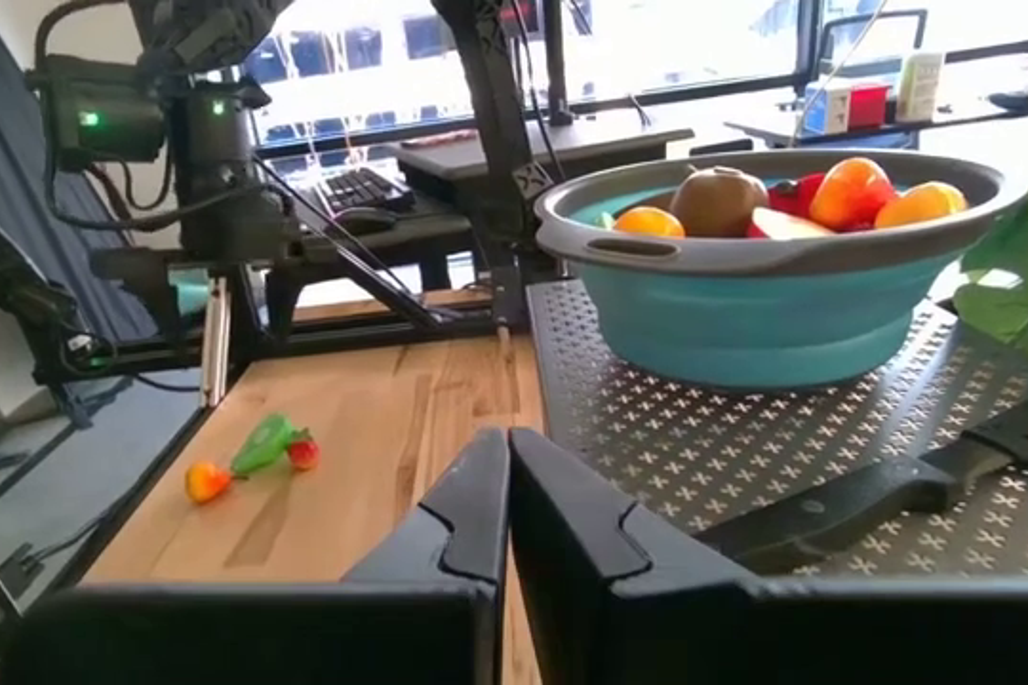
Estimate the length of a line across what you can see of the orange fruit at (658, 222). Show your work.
Real size ~ 2.3 cm
Endpoints: (620, 218), (681, 225)
Apparent size = sqrt((681 - 620)**2 + (225 - 218)**2) = 61 px
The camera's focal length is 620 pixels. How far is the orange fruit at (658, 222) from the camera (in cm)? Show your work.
Depth = focal length * real size / apparent size = 620 * 2.3 / 61 = 23.4 cm
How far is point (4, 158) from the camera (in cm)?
239.6
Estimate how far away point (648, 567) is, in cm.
6.0
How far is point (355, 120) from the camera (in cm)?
336.3
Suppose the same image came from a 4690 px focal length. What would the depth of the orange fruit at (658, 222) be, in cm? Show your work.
Depth = focal length * real size / apparent size = 4690 * 2.3 / 61 = 176.8 cm
